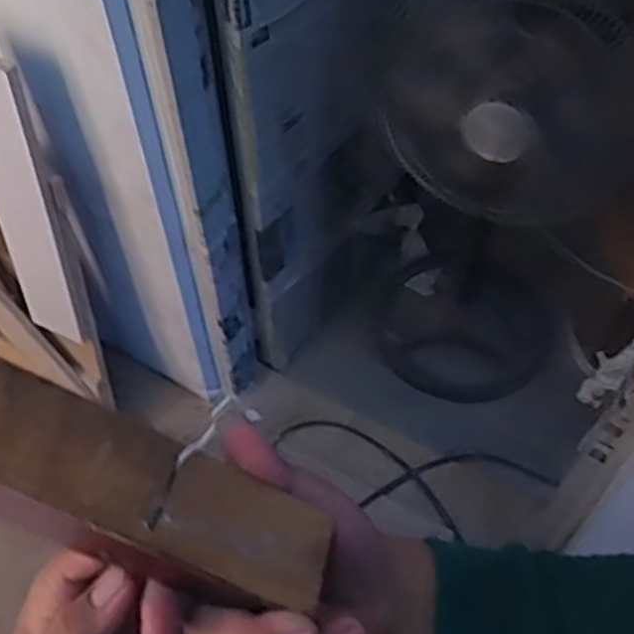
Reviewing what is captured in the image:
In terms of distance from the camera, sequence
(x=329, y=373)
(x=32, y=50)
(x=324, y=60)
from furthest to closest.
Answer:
(x=329, y=373), (x=324, y=60), (x=32, y=50)

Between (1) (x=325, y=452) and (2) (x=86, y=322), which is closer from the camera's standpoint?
(2) (x=86, y=322)

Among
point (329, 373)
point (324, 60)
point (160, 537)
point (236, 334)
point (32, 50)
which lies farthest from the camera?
point (329, 373)

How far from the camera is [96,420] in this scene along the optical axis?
1.029 feet

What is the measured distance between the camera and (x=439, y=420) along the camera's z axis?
5.340ft

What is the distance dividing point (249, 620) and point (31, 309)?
1191mm

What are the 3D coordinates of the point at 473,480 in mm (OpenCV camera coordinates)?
(313, 325, 1527)

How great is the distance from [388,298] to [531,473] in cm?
47.6

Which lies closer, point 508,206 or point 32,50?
point 32,50

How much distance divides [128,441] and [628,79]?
36.98 inches

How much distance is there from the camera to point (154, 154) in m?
1.105

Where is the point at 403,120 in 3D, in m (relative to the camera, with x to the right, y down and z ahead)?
(0.136, -0.306, 1.164)

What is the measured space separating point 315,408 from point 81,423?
4.413 feet

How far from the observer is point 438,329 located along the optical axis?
1686 millimetres

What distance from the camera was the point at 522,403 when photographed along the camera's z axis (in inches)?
63.56

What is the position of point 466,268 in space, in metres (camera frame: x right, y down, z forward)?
(0.358, -0.116, 1.800)

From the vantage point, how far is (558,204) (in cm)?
121.9

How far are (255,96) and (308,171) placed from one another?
0.309m

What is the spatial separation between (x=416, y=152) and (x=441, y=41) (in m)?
0.174

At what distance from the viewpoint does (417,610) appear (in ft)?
1.275

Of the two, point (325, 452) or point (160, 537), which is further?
point (325, 452)

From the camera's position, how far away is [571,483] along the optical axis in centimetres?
117.1

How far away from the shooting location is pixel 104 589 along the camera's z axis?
1.027 feet
